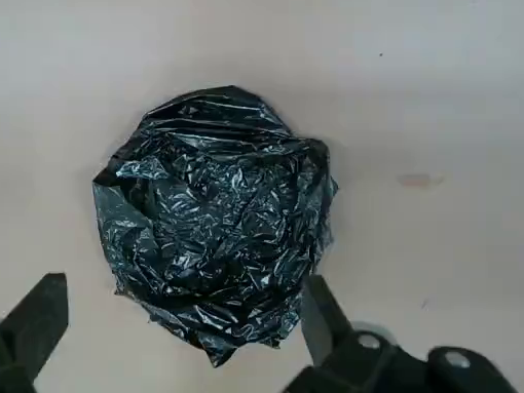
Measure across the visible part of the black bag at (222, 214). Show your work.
True size ≈ 32.9 cm
Edges: (149, 313), (287, 128)
Size in pixels = √((287 - 149)² + (313 - 128)²) = 231 px
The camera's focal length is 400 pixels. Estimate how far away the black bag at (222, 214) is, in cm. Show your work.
Distance from the camera = focal length × true size / size in pixels = 400 × 32.9 / 231 = 57.0 cm
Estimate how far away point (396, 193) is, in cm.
59.1
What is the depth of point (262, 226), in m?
0.584
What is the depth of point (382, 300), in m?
0.628
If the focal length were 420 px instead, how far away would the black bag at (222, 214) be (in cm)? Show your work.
Distance from the camera = focal length × true size / size in pixels = 420 × 32.9 / 231 = 59.8 cm
